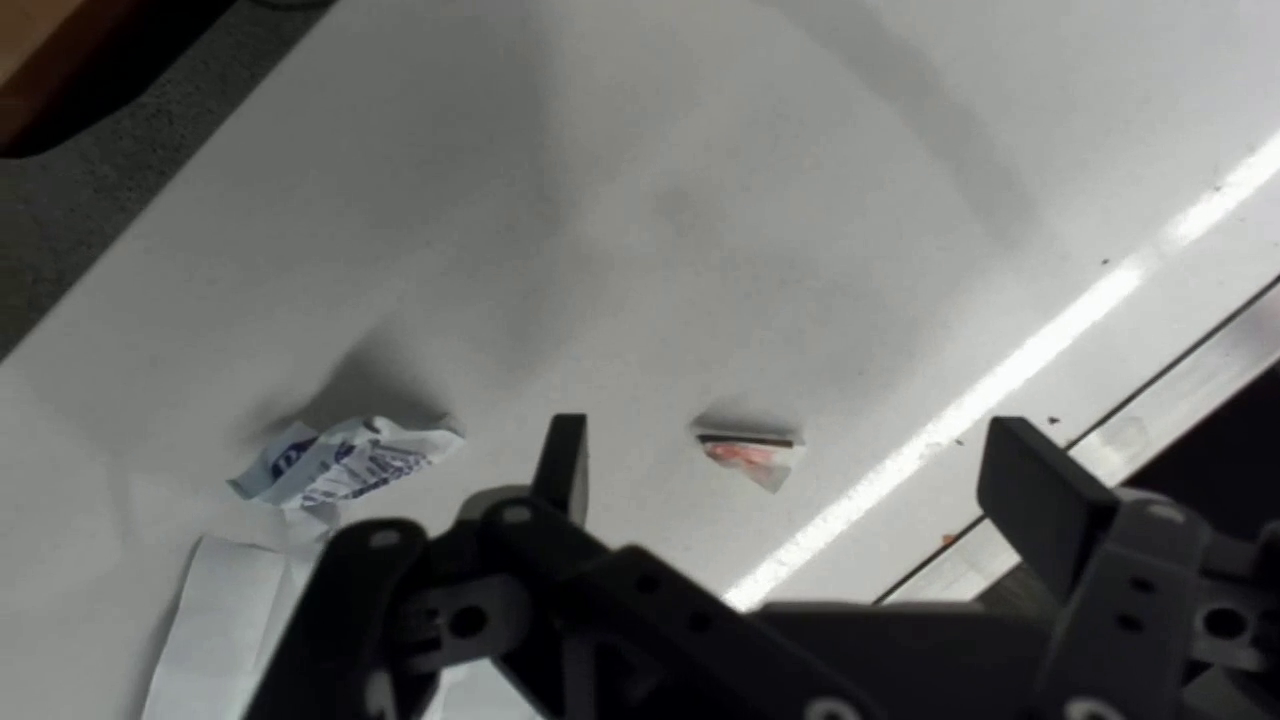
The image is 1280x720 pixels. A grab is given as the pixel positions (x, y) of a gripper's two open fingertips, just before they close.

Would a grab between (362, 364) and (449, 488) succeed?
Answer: Yes

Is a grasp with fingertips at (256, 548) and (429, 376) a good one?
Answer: Yes

